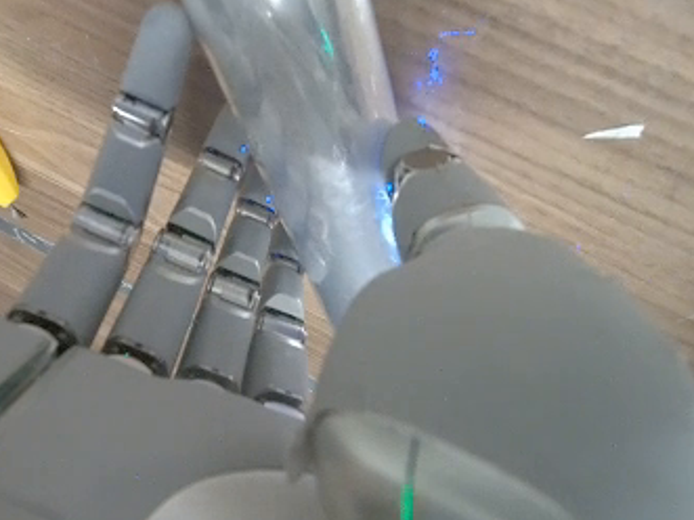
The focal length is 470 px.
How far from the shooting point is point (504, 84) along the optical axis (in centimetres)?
14.5

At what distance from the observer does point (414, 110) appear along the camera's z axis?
0.156 m

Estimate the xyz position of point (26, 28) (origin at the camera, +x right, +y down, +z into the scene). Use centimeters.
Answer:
(-12.7, -8.5, 16.4)

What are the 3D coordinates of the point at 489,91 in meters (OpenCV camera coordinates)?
(0.039, -0.045, 0.147)

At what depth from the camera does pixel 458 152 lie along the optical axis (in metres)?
0.162

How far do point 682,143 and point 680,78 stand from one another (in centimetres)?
1.8

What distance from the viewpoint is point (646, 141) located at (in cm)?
14.9

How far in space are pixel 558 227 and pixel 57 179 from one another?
0.747 ft

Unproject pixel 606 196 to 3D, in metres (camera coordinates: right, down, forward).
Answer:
(0.076, -0.018, 0.163)

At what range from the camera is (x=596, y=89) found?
5.58 inches

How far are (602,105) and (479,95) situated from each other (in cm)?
3.1

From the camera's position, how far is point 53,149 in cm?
20.7

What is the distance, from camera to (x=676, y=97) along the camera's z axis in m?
0.140

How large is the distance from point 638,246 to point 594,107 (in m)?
0.050

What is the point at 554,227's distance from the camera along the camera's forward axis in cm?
17.5

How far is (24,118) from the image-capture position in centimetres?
19.8

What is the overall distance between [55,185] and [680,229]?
0.863 ft
